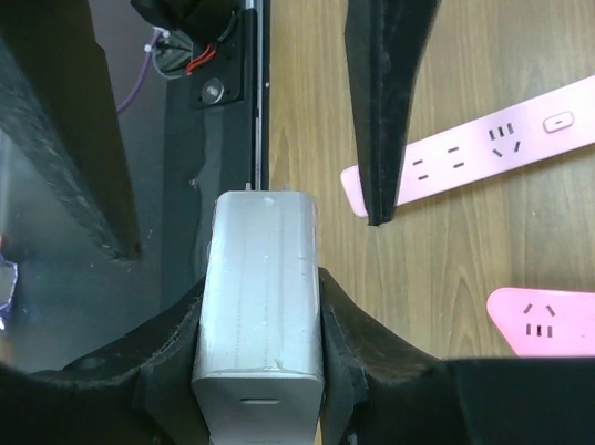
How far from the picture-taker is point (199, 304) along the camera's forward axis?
111mm

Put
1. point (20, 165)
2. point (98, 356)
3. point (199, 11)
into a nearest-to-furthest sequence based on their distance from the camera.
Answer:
point (98, 356)
point (199, 11)
point (20, 165)

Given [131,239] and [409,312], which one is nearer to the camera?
[131,239]

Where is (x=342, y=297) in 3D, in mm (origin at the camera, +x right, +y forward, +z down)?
(12, 116, 20)

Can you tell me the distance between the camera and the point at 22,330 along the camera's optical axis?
63.2cm

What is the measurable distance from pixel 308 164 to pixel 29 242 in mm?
477

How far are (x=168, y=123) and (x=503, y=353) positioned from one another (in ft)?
1.412

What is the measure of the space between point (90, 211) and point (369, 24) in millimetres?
77

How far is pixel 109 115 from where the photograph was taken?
0.122 metres

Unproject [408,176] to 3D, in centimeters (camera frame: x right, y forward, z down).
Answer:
(8.9, 35.7, -3.7)

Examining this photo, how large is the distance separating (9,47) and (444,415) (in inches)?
3.73

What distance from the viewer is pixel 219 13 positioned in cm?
46.1

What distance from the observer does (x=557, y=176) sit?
334 mm

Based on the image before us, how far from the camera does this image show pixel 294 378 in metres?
0.095

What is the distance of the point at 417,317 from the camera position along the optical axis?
0.373 m

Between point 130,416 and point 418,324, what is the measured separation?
33.9 cm

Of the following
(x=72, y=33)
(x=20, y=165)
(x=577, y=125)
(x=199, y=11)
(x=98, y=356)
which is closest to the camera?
(x=98, y=356)

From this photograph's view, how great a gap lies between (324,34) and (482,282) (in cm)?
28.2

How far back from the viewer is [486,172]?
33.4 centimetres

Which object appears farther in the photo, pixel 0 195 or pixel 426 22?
pixel 0 195

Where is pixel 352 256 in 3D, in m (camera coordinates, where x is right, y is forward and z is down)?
(0.051, 0.406, 0.031)

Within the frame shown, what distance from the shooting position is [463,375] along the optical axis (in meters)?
0.033

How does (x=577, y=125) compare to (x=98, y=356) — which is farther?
(x=577, y=125)
